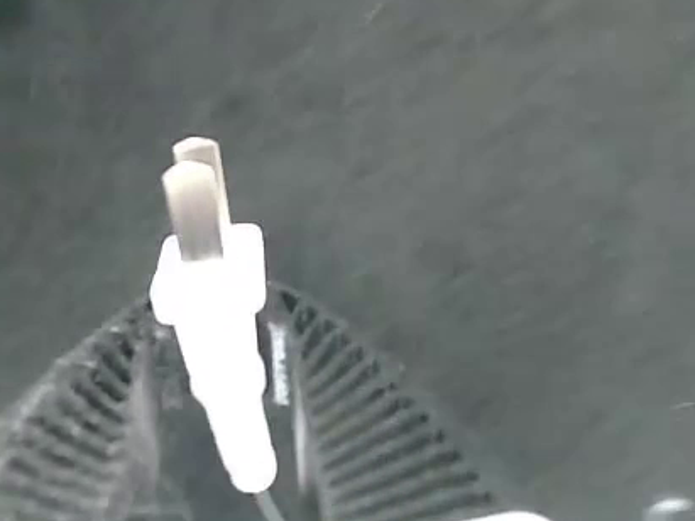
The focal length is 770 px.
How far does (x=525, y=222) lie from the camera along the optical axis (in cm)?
18.1

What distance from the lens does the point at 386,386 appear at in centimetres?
10.3

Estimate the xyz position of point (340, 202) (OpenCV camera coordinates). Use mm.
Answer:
(-1, -12, 164)

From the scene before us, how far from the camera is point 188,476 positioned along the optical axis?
156 mm

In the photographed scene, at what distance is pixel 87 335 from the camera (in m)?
0.146

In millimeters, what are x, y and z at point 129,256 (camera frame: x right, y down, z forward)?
(-43, -1, 148)

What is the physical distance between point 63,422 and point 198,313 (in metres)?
0.026

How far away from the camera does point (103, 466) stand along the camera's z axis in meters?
0.089

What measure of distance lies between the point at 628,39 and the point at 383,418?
0.431 feet

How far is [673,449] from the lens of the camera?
201mm

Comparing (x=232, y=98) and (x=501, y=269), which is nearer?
(x=232, y=98)

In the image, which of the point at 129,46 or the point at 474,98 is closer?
the point at 129,46

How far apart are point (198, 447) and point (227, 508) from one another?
14mm

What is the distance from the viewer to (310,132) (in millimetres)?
160

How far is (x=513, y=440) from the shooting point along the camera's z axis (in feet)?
0.604

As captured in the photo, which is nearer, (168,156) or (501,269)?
(168,156)

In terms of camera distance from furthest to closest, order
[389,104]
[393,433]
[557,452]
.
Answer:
[557,452]
[389,104]
[393,433]

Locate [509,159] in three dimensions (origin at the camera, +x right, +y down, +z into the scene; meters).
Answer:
(0.037, -0.023, 0.178)

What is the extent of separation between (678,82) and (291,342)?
13.3cm

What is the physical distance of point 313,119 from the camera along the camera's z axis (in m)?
0.160

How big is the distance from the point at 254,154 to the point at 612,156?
0.289 ft

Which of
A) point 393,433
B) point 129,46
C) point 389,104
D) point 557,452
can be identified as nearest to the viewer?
point 393,433

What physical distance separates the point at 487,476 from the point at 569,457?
10.8 centimetres
